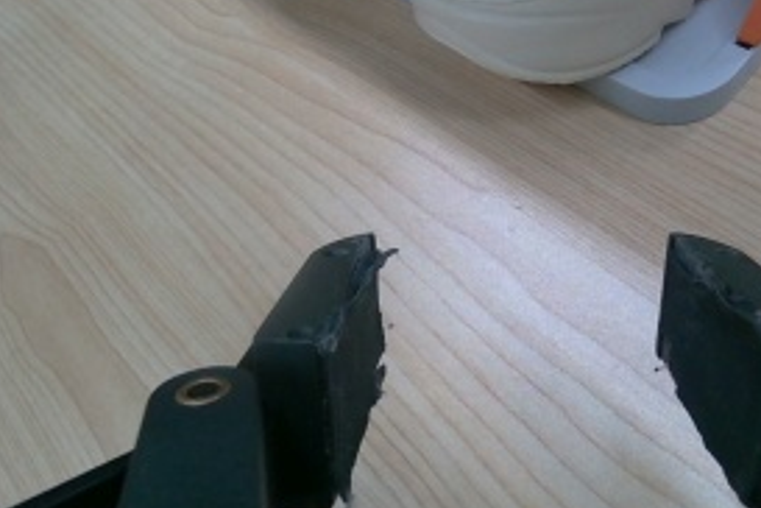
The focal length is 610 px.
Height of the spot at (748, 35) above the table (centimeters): 1.6
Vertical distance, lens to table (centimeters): 16.4
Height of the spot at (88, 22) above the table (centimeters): 0.0
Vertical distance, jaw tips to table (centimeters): 6.2
